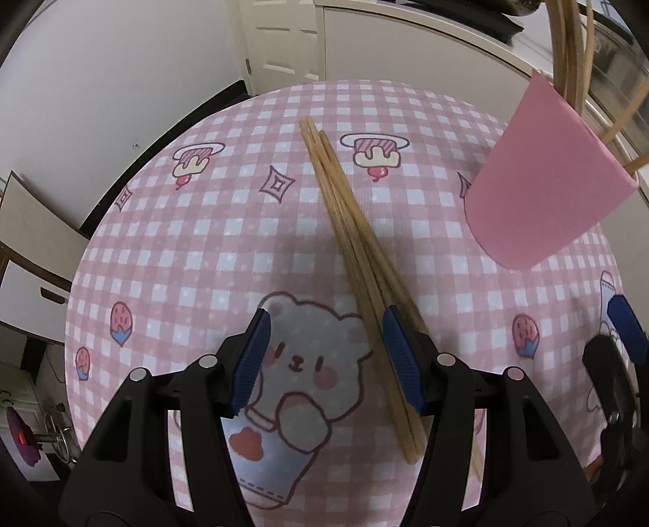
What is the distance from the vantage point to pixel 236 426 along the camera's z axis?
105 millimetres

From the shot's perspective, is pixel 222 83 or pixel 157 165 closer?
pixel 157 165

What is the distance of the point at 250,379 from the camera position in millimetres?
81

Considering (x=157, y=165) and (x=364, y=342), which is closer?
(x=364, y=342)

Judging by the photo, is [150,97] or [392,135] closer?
[392,135]

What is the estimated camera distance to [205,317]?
13.0cm

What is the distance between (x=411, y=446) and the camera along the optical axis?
0.319 feet

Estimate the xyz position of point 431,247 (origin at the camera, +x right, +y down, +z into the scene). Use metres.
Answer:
(0.064, -0.002, 0.144)

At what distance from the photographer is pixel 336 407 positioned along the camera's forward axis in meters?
0.11

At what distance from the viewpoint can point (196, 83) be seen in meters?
1.06

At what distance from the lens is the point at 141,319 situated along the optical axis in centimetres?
12.8

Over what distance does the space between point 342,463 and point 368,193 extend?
6.42 inches

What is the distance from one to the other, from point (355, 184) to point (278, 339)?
0.11 meters

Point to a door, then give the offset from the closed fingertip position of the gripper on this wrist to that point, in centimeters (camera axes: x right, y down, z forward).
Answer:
[283,41], offset (-20.8, -104.7, 76.0)

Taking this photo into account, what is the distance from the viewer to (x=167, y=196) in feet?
0.55

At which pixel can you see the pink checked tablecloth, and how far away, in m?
[202,243], 0.150 m

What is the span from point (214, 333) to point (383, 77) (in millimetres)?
452

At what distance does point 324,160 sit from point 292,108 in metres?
0.08

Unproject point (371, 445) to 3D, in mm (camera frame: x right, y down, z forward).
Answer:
(23, 101, 100)
